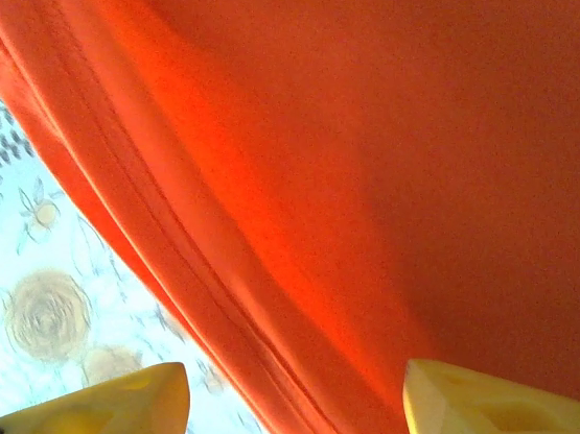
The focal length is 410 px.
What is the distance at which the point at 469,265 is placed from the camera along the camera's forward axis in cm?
15.7

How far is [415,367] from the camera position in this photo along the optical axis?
84mm

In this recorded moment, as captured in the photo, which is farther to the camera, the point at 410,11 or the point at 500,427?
the point at 410,11

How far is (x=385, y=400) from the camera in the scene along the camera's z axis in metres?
0.148

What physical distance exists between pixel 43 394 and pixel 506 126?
0.215 meters

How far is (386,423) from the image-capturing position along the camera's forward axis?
0.145 meters

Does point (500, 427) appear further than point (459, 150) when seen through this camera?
No

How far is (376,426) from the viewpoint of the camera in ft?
0.471

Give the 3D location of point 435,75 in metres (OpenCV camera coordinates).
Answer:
(0.059, -0.057, 0.165)

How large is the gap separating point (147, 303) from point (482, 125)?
0.152 m

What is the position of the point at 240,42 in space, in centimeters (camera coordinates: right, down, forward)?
(-2.0, -7.2, 16.8)

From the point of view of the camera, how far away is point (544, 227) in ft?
0.514

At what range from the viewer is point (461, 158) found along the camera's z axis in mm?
161

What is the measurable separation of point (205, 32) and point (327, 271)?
0.357ft

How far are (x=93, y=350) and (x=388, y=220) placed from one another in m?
0.130

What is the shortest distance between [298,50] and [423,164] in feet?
0.225

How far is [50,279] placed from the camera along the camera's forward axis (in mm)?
168

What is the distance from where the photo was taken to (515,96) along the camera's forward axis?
16.2 centimetres

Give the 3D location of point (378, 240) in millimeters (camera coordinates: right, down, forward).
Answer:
(35, 9, 161)

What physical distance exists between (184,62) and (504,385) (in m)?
0.154

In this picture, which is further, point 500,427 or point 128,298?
point 128,298
